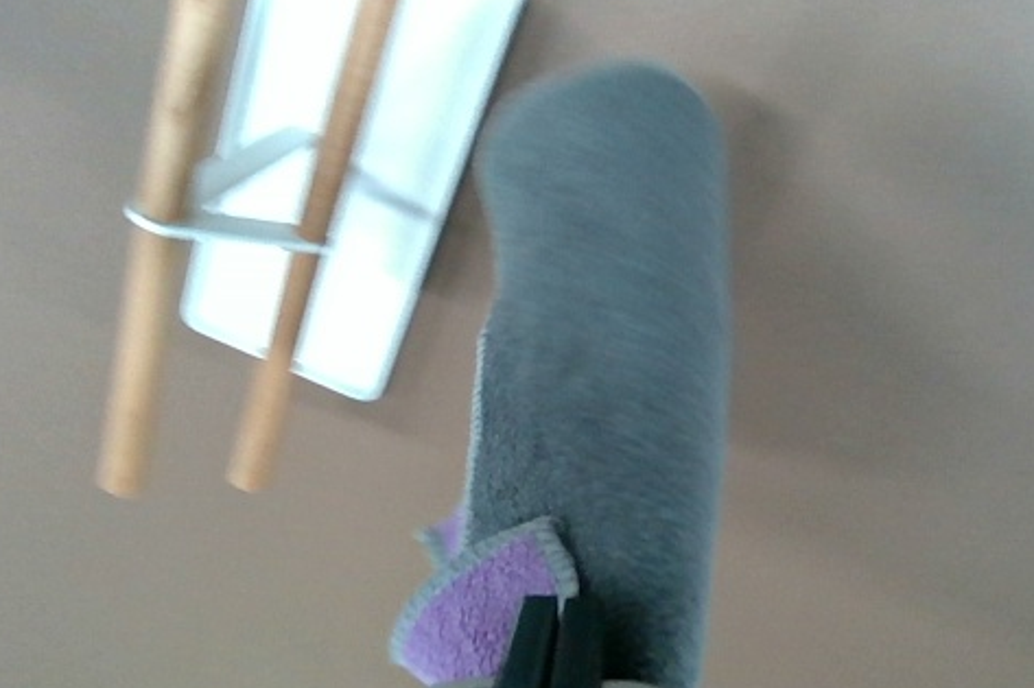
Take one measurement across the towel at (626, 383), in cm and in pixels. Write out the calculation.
Physical span ≈ 5.6 cm
Opposite edges: (479, 366), (727, 395)
Span in pixels = √((727 - 479)² + (395 - 366)²) = 250 px
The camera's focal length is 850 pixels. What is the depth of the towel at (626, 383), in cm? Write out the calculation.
Depth = focal length · physical span / span in pixels = 850 · 5.6 / 250 = 19.0 cm
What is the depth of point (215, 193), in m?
0.303
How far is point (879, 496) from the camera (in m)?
0.445
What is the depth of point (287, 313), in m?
0.315
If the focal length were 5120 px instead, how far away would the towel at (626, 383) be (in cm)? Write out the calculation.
Depth = focal length · physical span / span in pixels = 5120 · 5.6 / 250 = 114.7 cm
